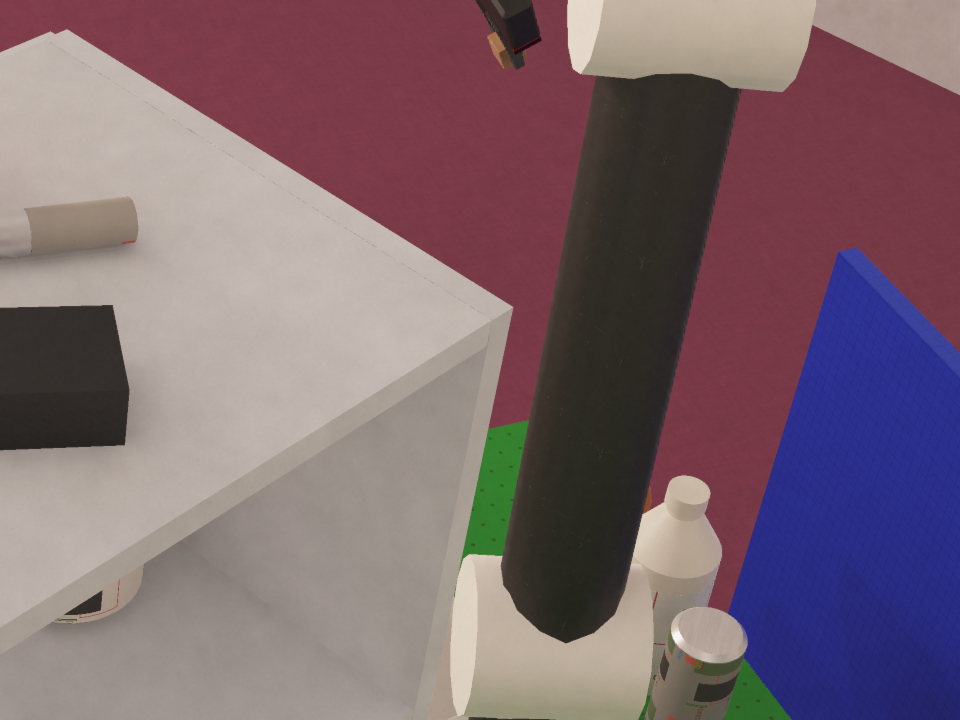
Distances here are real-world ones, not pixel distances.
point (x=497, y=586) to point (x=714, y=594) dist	1.5m.
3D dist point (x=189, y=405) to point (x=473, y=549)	1.0m.
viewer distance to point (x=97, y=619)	1.1m.
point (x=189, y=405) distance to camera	0.9m.
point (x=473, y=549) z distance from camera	1.9m.
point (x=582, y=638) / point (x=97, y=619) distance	0.5m.
